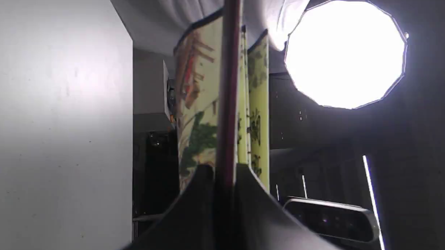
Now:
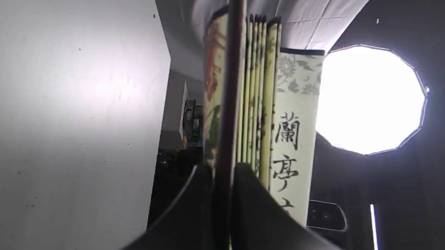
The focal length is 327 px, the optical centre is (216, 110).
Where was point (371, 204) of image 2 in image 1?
[363, 155]
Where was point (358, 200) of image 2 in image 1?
[350, 153]
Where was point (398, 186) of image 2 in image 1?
[387, 135]
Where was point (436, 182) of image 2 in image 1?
[424, 125]
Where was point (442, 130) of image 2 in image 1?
[424, 74]
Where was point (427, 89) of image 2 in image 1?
[406, 35]
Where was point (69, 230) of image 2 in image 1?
[23, 249]
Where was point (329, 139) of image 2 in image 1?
[314, 98]
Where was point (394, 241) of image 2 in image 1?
[389, 187]
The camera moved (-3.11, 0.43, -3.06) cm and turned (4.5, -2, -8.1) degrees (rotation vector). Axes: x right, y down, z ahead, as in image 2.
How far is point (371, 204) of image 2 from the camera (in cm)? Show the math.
Match in image 1: (363, 155)
Lens distortion: small
Without the rotation = (363, 155) rotated by (-4.5, 2, 8.1) degrees = (370, 204)
Parallax in x = 370 - 371 = -1 px, too small to triangulate
Depth by eye ≈ 414.1 cm
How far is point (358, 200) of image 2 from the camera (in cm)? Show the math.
Match in image 1: (350, 153)
Lens distortion: small
Without the rotation = (350, 153) rotated by (-4.5, 2, 8.1) degrees = (356, 200)
Parallax in x = 356 - 358 = -2 px, too small to triangulate
Depth by eye ≈ 436.8 cm
